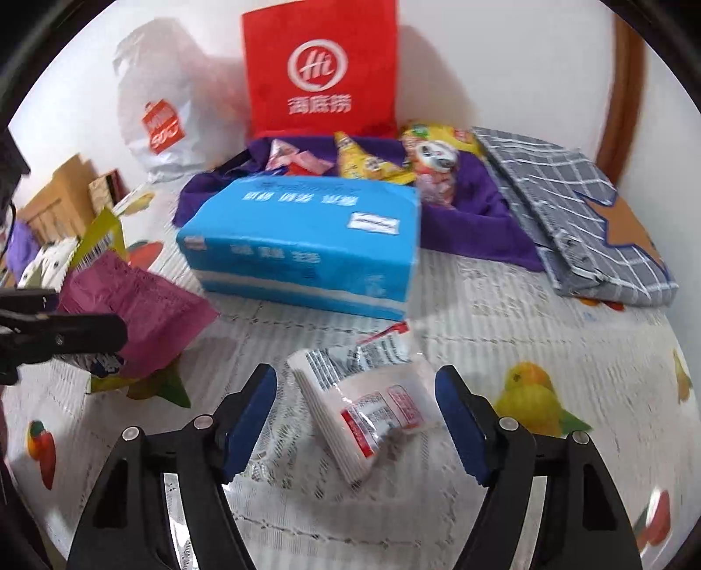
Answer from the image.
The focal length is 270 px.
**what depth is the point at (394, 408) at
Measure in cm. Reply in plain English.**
Along the camera's viewing axis, the point at (394, 408) is 11.6 centimeters out.

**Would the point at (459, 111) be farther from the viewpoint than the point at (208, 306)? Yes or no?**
yes

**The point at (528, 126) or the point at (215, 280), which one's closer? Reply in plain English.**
Out of the point at (215, 280) and the point at (528, 126), closest to the camera is the point at (215, 280).

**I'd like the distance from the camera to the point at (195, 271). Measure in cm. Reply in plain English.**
The distance from the camera to the point at (195, 271) is 17.1 centimeters.

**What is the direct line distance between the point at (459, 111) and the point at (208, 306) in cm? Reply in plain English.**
A straight line from the point at (459, 111) to the point at (208, 306) would be 50.3 centimeters long.

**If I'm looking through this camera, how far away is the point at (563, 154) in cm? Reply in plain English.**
Seen from the camera, the point at (563, 154) lies at a depth of 30.9 centimeters.

